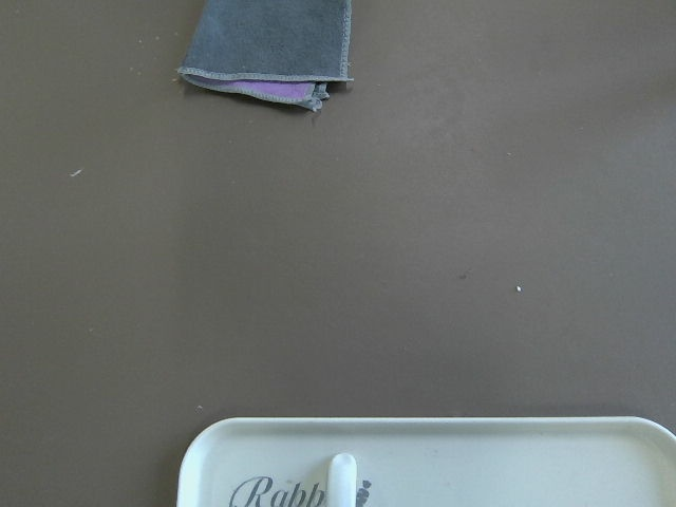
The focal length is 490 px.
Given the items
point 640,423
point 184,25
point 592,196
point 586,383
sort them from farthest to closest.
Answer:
point 184,25 > point 592,196 > point 586,383 > point 640,423

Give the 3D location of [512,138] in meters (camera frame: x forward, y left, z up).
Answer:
(0.367, -0.130, 0.085)

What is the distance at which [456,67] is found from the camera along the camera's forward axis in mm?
389

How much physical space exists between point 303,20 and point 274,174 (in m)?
0.135

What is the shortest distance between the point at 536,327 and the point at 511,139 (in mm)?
141

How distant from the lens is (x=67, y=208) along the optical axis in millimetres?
373

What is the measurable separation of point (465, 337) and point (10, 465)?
0.313 m

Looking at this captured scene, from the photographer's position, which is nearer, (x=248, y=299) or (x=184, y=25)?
(x=248, y=299)

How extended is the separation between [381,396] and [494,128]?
21.5 cm

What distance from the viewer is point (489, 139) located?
0.368 metres

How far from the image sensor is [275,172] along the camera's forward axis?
1.219ft

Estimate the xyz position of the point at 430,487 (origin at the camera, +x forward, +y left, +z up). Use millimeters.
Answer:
(298, -56, -144)

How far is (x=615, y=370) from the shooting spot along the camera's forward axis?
0.314 m

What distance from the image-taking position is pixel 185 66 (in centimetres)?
38.8

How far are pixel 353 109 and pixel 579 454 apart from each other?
285 mm

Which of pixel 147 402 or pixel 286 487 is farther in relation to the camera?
pixel 147 402

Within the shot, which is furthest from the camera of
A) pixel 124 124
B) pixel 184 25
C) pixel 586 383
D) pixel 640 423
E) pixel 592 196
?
pixel 184 25

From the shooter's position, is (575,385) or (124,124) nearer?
(575,385)

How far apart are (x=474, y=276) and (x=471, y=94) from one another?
14.6 cm

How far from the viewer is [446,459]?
0.302 meters

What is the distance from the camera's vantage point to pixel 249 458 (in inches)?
12.18

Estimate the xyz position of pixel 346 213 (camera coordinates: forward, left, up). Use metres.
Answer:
(0.358, -0.006, 0.028)

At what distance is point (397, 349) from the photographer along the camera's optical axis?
0.326m
